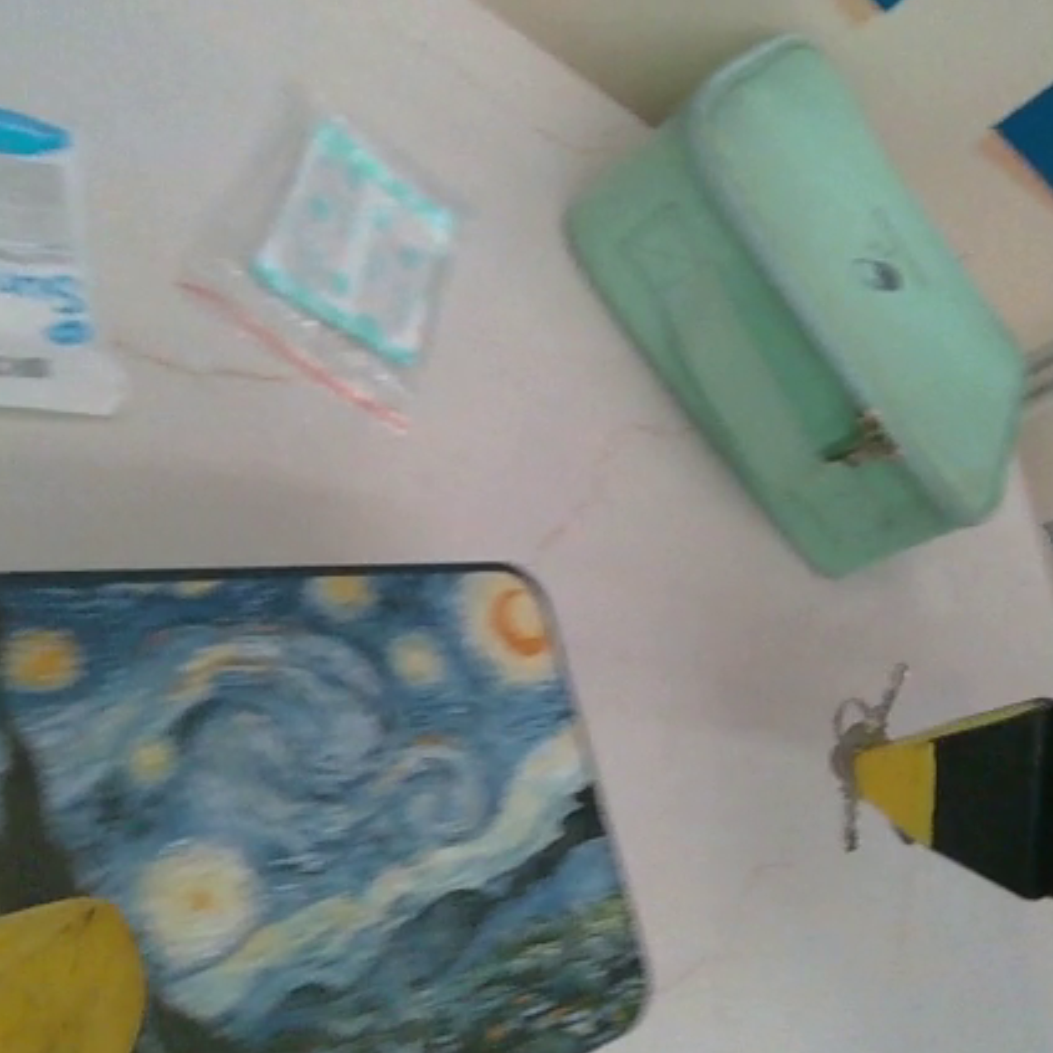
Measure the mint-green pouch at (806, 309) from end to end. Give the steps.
Real span ≈ 23.3 cm
Opposite edges: (674, 118), (955, 524)
Span in the image = √((955 - 674)² + (524 - 118)²) = 494 px
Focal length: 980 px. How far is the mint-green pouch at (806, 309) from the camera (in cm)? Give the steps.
Distance = focal length × real span / span in the image = 980 × 23.3 / 494 = 46.2 cm
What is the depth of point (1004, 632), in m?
0.673
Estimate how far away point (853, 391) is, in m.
0.452
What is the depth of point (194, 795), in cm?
19.5
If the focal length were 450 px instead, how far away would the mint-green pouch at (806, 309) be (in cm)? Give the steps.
Distance = focal length × real span / span in the image = 450 × 23.3 / 494 = 21.2 cm
